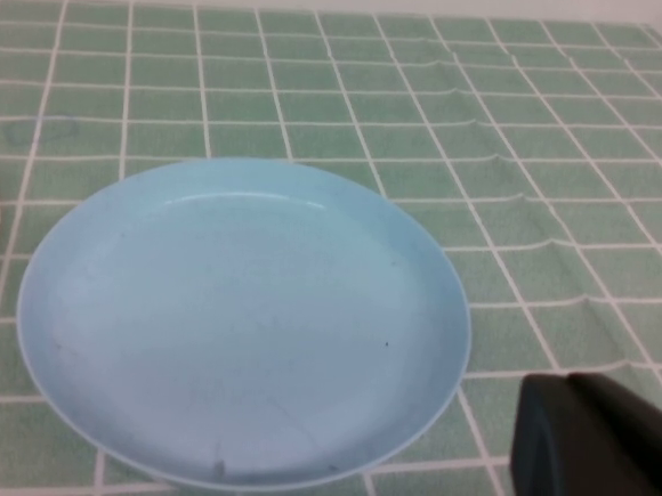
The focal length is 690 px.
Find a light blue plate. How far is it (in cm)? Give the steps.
Position in the image: (240, 324)
Endpoints: (18, 324), (469, 324)
Apparent size = 469 − 18 = 451 px
True size ≈ 18.3 cm
Depth = focal length × true size ÷ apparent size = 690 × 18.3 ÷ 451 = 28.0 cm
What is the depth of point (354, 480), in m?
0.255
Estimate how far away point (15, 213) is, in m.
0.334
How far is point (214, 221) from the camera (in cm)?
34.4
